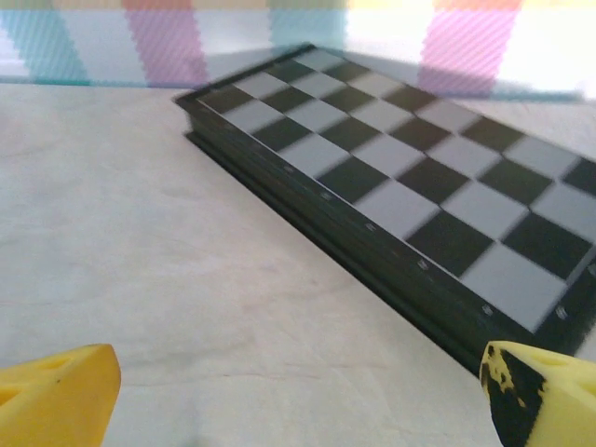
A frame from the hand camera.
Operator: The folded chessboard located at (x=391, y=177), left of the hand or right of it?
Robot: Right.
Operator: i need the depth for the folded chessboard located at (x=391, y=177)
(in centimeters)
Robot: 26.2 centimetres.
